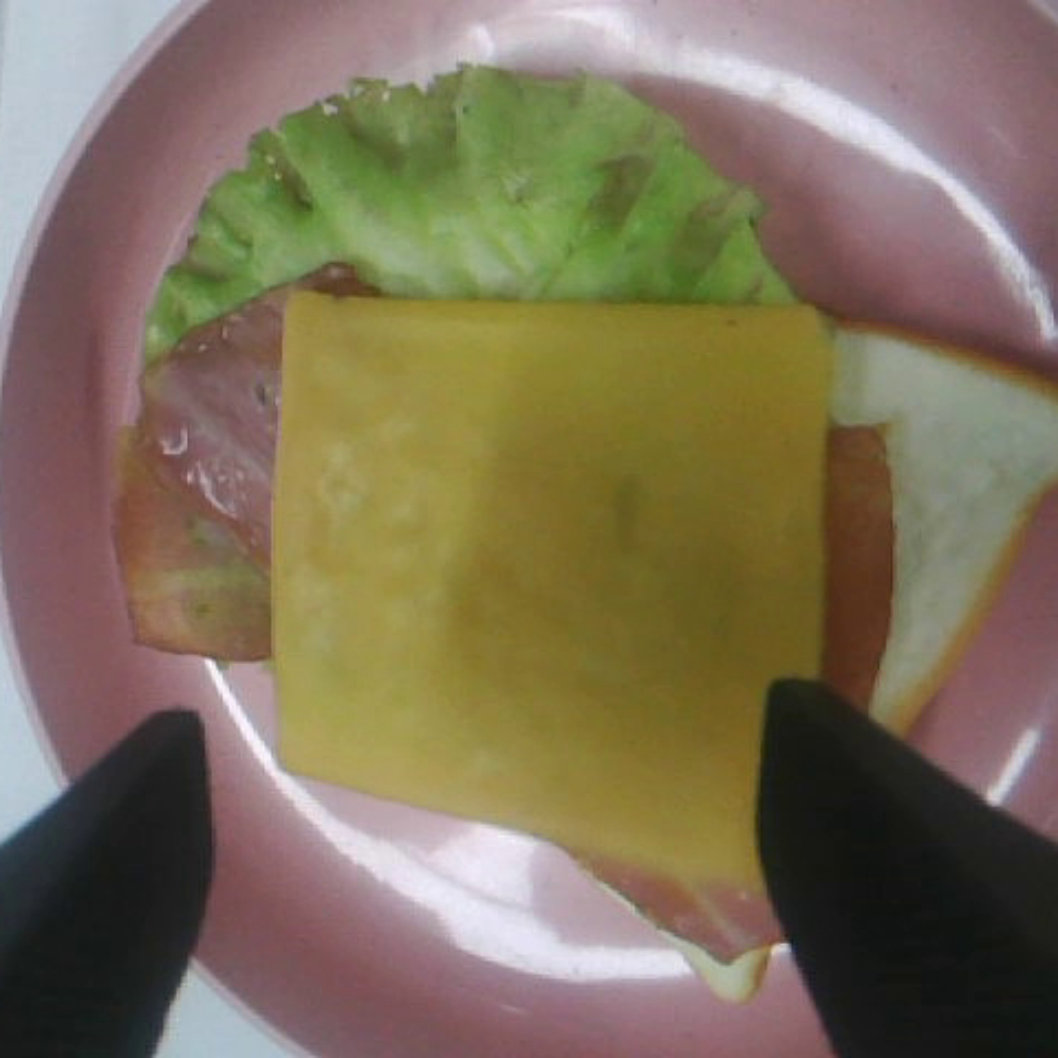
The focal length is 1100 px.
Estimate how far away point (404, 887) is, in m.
0.216
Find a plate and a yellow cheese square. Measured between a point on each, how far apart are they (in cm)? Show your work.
Plate: at (959, 175), depth ≈ 16.2 cm
Yellow cheese square: at (547, 552), depth ≈ 15.9 cm
Offset across the image ≈ 8.1 cm
Depth offset = 16.2 − 15.9 = 0.3 cm
Distance = √(offset across the image² + depth offset²) = √(8.1² + 0.3²) = 8.1 cm
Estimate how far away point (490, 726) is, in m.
0.165
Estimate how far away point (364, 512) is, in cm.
17.0
